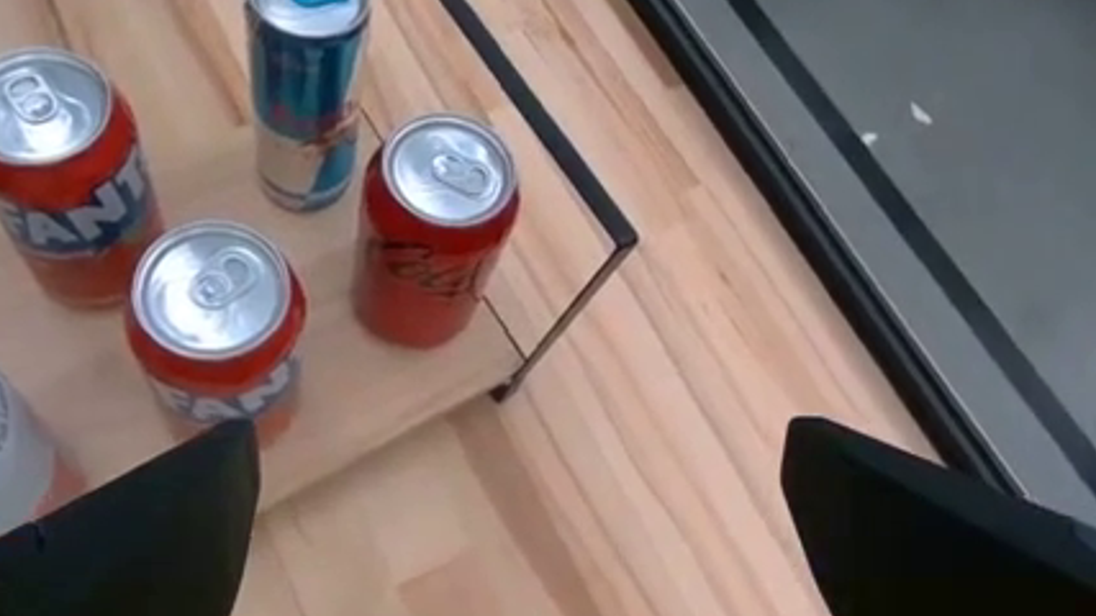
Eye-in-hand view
Input: What gripper opening do I need for the dark red can at [440, 180]?
Output: The width across the dark red can at [440, 180] works out to 0.062 metres.
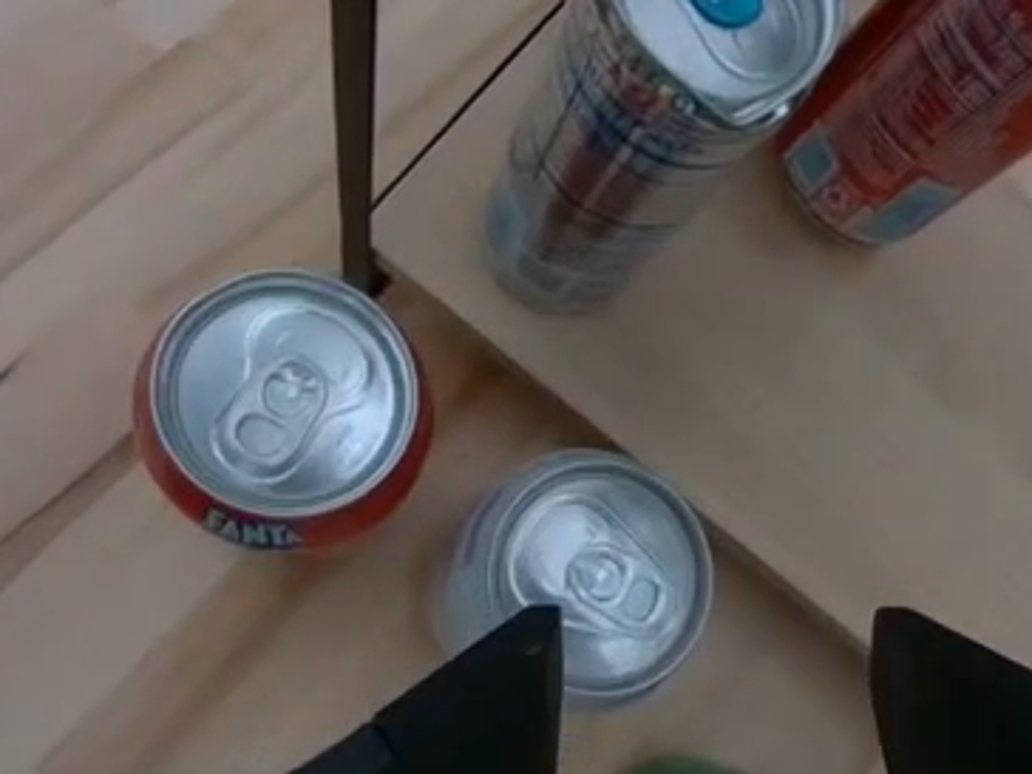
Input: What gripper opening do I need for the red-rimmed can at [282, 398]?
Output: The width across the red-rimmed can at [282, 398] works out to 0.061 metres.
